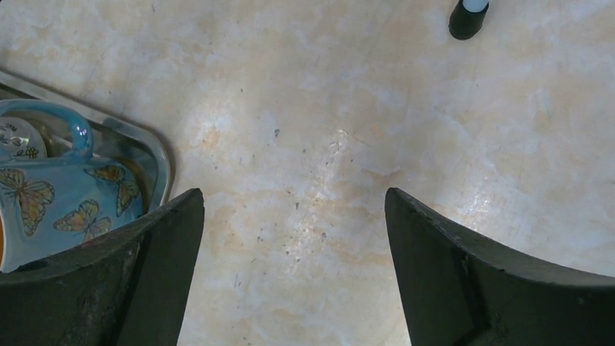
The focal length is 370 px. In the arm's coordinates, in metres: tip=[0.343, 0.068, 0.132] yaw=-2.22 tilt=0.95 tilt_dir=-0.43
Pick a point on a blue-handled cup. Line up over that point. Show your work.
Blue-handled cup: pixel (29, 206)
Going straight down, the gripper lands at: (345, 182)
Gap right in the image ≈ -0.174 m
Gap up in the image ≈ -0.014 m
Image right, in the arm's axes = (cos(yaw), sin(yaw)) = (cos(-2.22), sin(-2.22)) = (-0.605, -0.797)
Image up, in the arm's axes = (-sin(yaw), cos(yaw)) = (0.797, -0.605)
Move = gap right · image right + gap up · image up = -0.174 · (-0.605, -0.797) + (-0.014) · (0.797, -0.605) = (0.094, 0.147) m
New position = tip + move = (0.343, 0.068) + (0.094, 0.147) = (0.437, 0.215) m
Distance to move = √(0.094² + 0.147²) = 0.174 m
Lined up already (within 0.02 m)? 0.174 ≥ 0.02, so no
